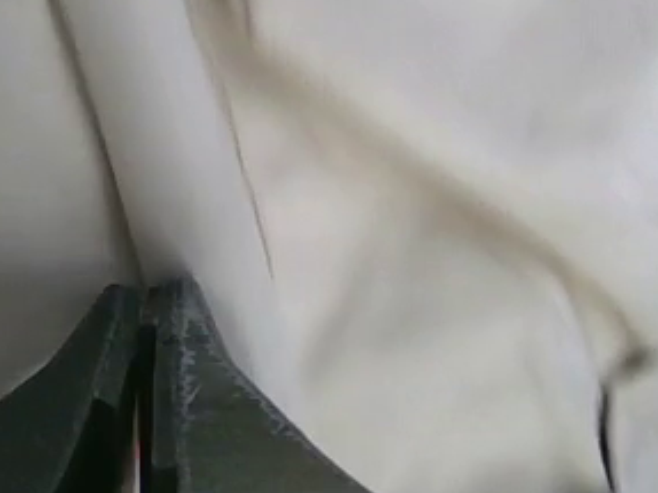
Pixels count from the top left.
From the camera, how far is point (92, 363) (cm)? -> 10.5 centimetres.
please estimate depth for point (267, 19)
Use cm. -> 22.0 centimetres.
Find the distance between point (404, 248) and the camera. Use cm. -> 26.1 centimetres.
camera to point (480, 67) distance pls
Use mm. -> 265 millimetres.
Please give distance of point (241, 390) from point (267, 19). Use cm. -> 13.7 centimetres.
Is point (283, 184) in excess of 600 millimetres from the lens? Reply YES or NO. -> NO.
